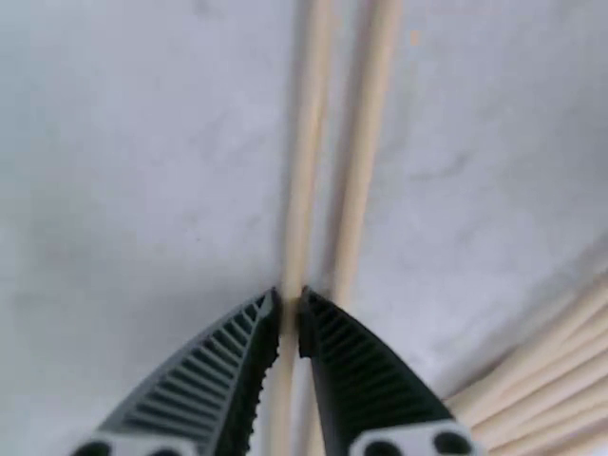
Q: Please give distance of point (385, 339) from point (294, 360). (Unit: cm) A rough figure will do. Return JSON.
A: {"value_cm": 3}
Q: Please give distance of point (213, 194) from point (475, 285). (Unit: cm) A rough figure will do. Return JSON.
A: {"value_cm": 8}
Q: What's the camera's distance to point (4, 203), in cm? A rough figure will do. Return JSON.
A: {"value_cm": 12}
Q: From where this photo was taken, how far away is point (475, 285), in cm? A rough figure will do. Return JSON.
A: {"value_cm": 12}
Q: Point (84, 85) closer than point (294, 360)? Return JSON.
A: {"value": true}
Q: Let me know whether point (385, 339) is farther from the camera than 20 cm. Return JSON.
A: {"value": false}
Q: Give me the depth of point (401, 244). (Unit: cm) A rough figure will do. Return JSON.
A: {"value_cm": 12}
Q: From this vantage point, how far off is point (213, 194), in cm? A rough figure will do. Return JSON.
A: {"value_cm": 12}
